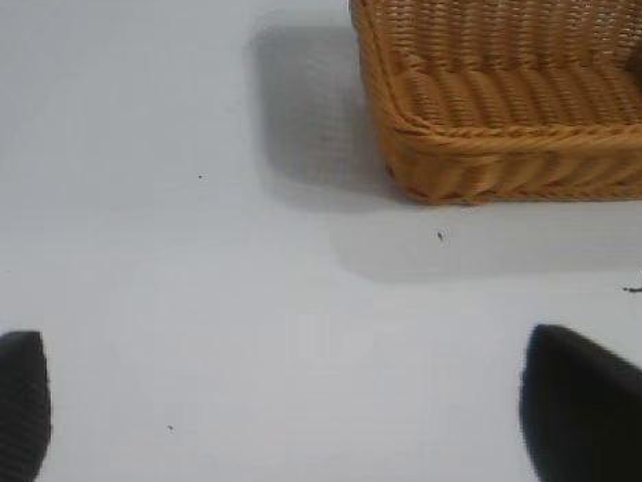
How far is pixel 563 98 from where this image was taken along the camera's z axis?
1.795ft

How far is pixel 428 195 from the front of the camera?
469 millimetres

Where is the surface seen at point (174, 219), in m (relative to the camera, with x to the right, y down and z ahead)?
(-0.095, -0.014, 0.458)

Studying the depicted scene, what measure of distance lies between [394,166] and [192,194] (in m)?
0.135

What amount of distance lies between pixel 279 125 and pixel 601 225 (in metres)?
0.235

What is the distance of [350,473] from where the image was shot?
369mm

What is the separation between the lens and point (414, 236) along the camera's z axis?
1.527 ft

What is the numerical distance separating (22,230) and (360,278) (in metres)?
0.215

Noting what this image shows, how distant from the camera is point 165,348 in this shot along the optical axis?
0.401 m

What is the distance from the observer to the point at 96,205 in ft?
1.507

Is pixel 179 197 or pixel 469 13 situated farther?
pixel 469 13

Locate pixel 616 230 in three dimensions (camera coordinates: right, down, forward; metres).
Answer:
(0.197, -0.008, 0.485)

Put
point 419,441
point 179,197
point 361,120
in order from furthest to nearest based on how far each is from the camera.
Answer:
1. point 361,120
2. point 179,197
3. point 419,441

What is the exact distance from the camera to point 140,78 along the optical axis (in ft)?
1.774

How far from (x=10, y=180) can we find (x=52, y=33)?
162 mm

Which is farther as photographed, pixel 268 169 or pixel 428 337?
pixel 268 169

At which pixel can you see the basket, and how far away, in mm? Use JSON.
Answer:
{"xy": [493, 159], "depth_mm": 418}

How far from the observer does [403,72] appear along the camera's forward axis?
551mm
